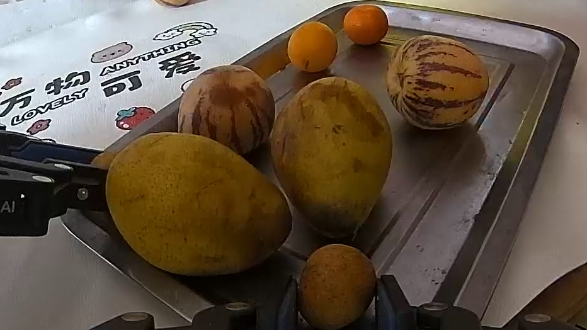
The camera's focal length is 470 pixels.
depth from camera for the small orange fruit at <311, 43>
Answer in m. Around 0.297 metres
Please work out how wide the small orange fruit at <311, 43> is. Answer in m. Around 0.032 metres
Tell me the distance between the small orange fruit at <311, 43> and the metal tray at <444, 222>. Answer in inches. Around 6.2 inches
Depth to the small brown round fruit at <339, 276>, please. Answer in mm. Around 135 millimetres
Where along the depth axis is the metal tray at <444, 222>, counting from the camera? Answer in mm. Around 200 millimetres
